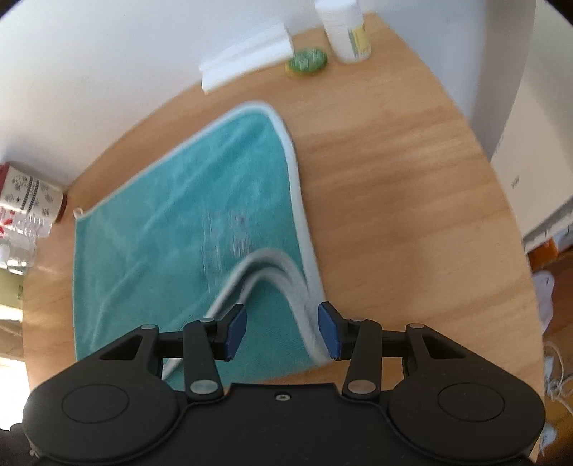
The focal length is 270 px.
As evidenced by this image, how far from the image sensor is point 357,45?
19.6 cm

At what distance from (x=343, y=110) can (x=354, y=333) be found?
195mm

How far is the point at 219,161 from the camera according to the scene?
240 millimetres

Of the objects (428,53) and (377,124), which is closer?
(377,124)

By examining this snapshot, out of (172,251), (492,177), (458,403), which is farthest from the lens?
(172,251)

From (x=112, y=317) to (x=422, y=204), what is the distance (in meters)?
0.33

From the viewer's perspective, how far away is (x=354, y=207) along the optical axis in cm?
18.9

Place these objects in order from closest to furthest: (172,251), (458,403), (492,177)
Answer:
1. (458,403)
2. (492,177)
3. (172,251)

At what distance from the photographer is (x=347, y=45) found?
198 mm

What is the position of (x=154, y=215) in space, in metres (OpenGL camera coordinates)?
(-0.144, 0.035, -0.259)

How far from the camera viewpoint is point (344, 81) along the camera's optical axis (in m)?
0.22

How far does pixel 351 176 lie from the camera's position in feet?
0.64

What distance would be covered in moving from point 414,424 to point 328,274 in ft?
0.48

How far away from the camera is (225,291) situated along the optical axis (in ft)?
0.68

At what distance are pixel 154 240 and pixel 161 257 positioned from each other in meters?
0.02

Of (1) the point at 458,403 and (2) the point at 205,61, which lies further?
(2) the point at 205,61

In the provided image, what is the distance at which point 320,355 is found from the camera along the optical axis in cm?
17.0

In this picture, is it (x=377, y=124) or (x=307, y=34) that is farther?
(x=307, y=34)

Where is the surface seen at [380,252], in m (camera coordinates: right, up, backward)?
(0.064, -0.003, -0.175)

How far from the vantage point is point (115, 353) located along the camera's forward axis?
0.07 meters

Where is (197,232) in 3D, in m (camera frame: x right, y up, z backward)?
(-0.083, 0.015, -0.233)

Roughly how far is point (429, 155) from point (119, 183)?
1.260 ft

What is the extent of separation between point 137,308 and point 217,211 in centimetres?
13.5
